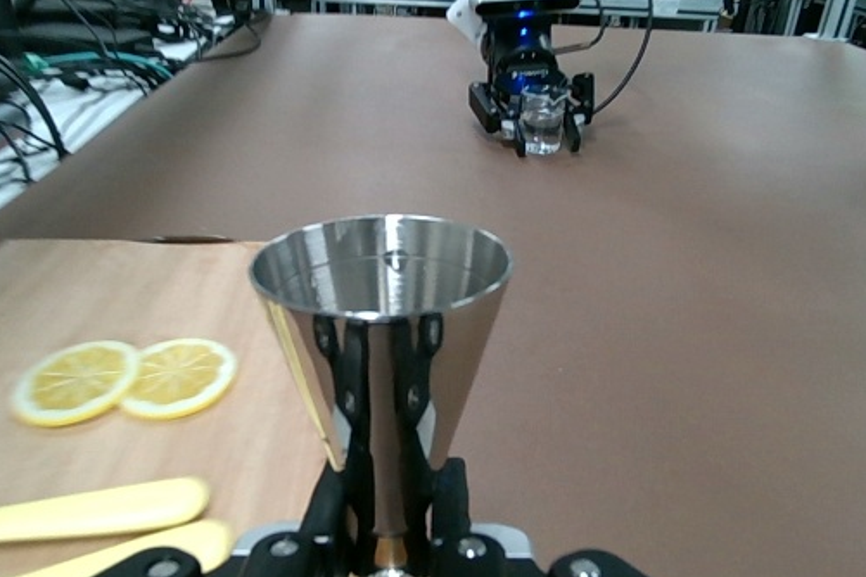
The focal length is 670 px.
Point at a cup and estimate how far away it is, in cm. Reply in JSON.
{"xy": [543, 102], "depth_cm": 66.4}
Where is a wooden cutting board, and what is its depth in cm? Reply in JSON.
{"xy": [37, 298], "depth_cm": 39.0}
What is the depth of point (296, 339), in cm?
11.3
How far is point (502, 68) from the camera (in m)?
0.680
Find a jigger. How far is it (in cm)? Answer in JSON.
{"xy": [382, 358], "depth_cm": 10.9}
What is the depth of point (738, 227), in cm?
56.3
